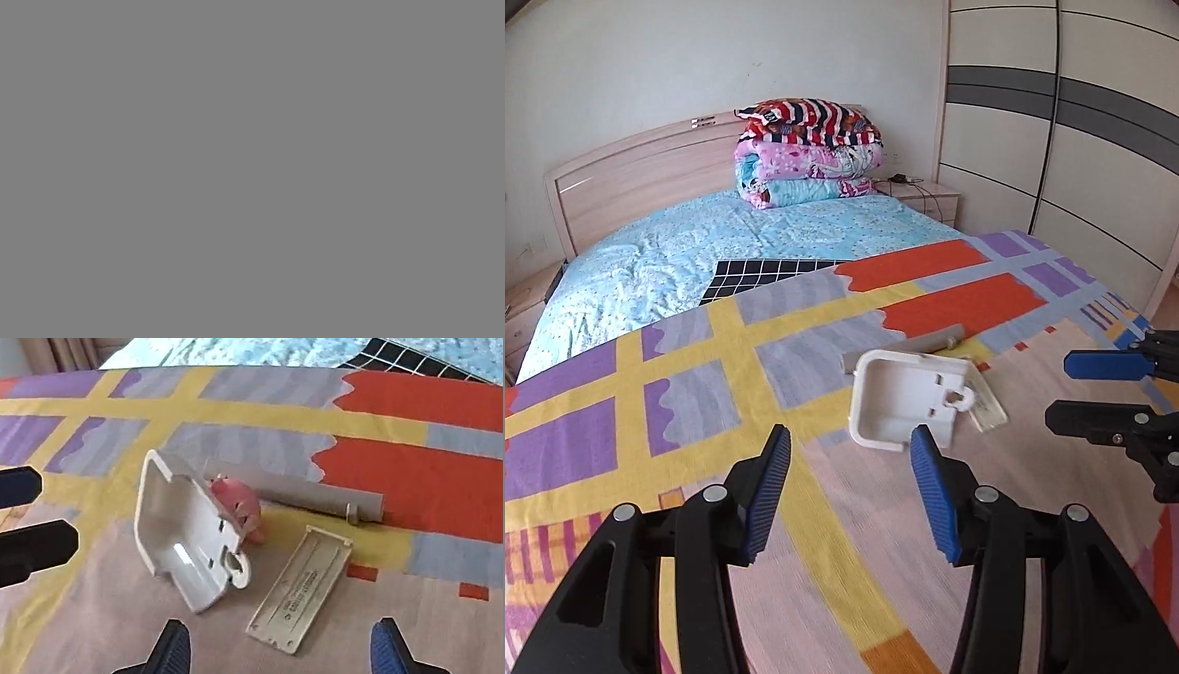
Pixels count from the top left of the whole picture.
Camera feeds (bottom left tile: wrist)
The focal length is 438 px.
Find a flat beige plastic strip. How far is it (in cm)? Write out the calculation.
Position in the image: (300, 590)
Edges: (279, 576), (325, 603)
Apparent size = √((325 − 279)² + (603 − 576)²) = 53 px
True size ≈ 2.1 cm
Distance from the camera = focal length × true size / apparent size = 438 × 2.1 / 53 = 17.4 cm
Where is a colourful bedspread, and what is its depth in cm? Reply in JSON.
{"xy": [467, 604], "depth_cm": 14.8}
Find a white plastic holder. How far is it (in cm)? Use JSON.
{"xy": [186, 539], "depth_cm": 17.1}
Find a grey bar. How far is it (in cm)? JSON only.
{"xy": [321, 497], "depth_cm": 17.8}
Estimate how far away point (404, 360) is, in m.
0.691
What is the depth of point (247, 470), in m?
0.196
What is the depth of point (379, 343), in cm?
73.9
